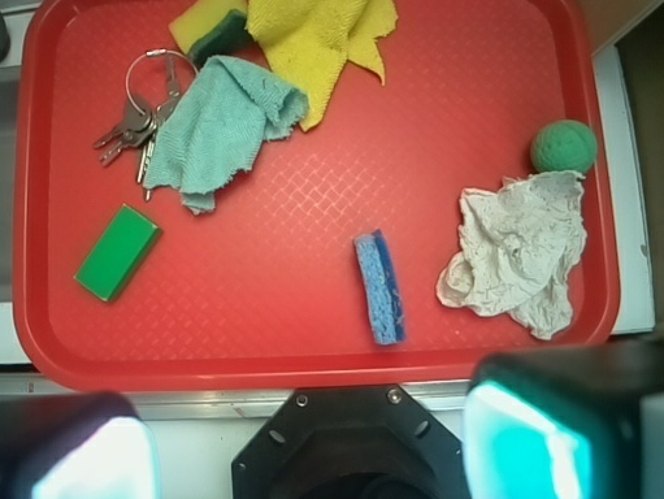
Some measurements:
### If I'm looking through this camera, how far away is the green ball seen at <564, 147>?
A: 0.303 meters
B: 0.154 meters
A

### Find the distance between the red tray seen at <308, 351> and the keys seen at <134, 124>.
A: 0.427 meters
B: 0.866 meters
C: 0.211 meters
C

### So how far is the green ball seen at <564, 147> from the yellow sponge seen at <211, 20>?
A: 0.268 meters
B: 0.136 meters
A

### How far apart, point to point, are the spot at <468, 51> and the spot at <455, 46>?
0.011 meters

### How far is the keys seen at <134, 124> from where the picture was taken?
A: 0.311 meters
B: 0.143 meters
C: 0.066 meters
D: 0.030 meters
A

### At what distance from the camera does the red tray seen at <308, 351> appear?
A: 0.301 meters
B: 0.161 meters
A

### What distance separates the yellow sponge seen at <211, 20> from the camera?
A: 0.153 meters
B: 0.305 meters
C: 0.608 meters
B

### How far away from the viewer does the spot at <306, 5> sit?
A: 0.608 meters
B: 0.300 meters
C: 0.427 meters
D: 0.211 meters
B

